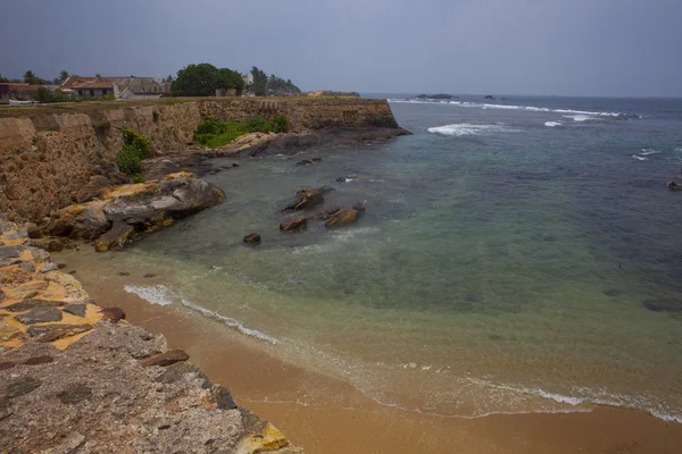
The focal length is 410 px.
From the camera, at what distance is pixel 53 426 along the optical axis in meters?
6.08

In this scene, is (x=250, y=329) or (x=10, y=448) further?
(x=250, y=329)

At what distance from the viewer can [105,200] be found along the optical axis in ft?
72.9

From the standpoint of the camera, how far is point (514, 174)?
35.7m

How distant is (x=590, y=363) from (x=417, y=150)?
128 ft

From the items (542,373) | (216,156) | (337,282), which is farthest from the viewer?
(216,156)

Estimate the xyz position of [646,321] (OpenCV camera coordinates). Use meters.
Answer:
(9.94, 3.09, 13.35)

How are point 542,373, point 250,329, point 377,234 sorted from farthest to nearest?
1. point 377,234
2. point 250,329
3. point 542,373

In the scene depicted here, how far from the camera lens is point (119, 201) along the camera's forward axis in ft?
71.2

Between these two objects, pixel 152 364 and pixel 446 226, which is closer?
pixel 152 364

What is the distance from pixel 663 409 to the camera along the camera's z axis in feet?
32.2

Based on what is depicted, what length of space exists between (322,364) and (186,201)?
16.6 m

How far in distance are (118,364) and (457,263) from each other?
1356 centimetres

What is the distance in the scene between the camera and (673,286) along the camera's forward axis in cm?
1572

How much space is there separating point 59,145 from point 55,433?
2304 centimetres

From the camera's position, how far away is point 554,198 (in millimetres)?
27984

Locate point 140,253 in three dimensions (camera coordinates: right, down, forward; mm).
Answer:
(-9308, 1239, 19016)

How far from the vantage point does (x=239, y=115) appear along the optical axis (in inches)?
2083

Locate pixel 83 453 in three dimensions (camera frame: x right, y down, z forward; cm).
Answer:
(-358, 315, 570)

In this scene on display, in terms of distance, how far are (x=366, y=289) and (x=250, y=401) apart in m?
6.60

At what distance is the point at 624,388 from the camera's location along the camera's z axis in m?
10.4

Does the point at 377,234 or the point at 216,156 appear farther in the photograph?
the point at 216,156

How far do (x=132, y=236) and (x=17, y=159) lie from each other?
22.6ft
